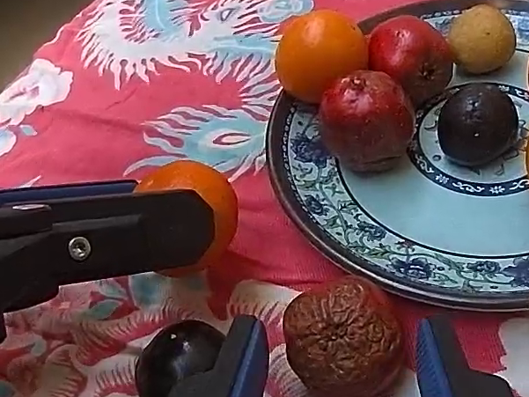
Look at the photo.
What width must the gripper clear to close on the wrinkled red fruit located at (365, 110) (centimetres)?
Best guess: 2.9 centimetres.

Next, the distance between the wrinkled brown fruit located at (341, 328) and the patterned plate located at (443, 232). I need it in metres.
Estimated: 0.052 metres.

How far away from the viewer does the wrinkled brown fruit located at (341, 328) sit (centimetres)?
Its depth is about 12.1 centimetres.

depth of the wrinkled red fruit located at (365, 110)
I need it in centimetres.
The wrinkled red fruit located at (365, 110) sits about 15.9 centimetres away.

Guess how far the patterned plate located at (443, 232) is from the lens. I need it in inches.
Its depth is about 6.3 inches.

